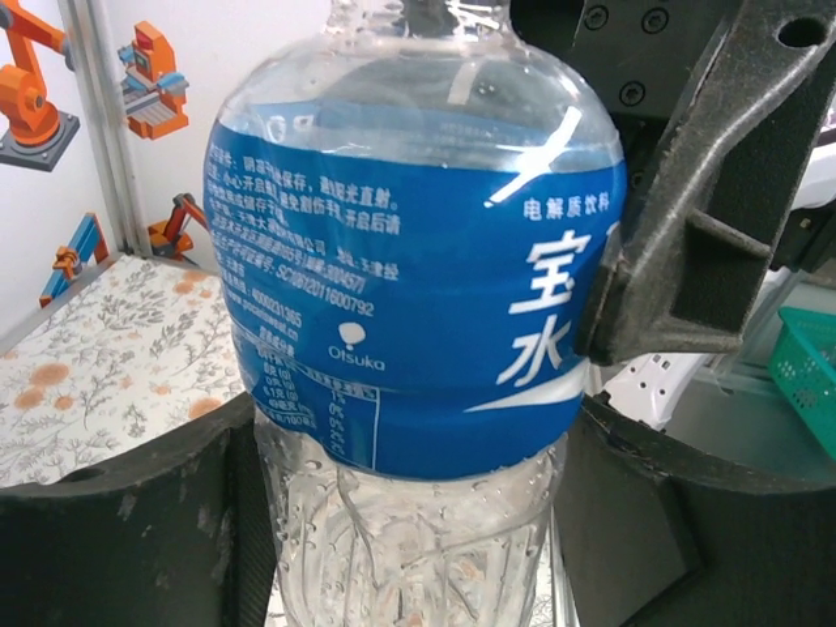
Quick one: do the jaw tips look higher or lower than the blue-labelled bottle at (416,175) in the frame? lower
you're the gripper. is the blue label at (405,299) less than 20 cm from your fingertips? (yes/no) yes
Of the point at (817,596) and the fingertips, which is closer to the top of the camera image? the fingertips
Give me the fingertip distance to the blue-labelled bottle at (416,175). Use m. 0.099 m
